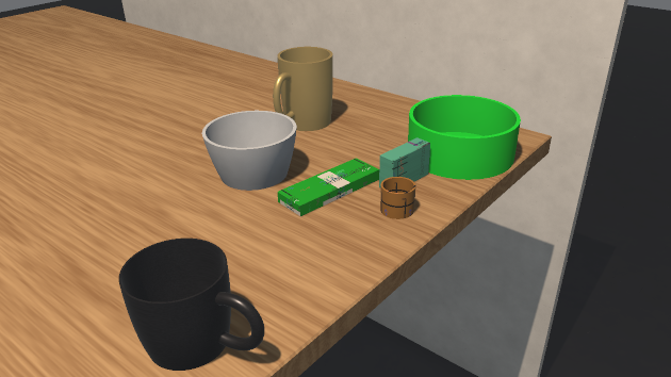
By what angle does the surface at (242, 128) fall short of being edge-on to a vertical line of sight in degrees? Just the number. 12
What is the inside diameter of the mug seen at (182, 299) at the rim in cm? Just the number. 8
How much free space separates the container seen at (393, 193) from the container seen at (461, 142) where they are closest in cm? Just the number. 8
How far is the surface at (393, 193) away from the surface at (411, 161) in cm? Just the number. 8
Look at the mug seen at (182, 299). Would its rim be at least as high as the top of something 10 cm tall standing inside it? No.
